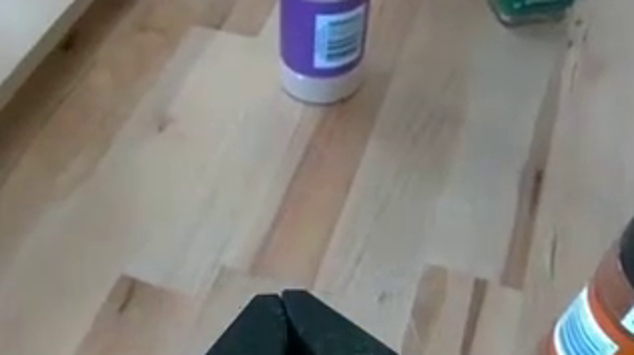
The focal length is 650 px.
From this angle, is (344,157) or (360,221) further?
(344,157)

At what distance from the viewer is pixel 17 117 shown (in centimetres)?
36.2

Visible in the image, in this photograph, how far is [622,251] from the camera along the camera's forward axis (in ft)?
0.708

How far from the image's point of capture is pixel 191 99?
376mm

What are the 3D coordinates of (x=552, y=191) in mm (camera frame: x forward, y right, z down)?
(343, 114, 7)

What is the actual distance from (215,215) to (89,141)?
0.298ft

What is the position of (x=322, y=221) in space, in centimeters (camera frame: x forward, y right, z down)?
(32.5, 0.1, 2.2)

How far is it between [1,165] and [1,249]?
0.058 meters

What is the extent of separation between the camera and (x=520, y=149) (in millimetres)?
359

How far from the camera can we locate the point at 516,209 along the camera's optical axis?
0.334 metres

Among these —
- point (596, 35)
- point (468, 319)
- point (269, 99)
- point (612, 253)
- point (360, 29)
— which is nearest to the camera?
point (612, 253)

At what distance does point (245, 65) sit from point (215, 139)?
6.2 centimetres

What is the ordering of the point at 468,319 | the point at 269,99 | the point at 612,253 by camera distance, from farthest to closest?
the point at 269,99, the point at 468,319, the point at 612,253

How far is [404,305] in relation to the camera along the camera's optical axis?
0.297 meters

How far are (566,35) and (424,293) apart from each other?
0.674 ft

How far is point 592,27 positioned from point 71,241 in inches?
13.03

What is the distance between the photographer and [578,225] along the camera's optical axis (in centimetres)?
33.0

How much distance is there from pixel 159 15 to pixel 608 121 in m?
0.274

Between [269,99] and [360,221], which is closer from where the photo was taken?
[360,221]

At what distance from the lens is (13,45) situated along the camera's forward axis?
0.334 metres

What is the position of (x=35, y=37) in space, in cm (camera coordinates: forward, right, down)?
(33.9, -15.4, -7.7)

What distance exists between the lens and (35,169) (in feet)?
1.108
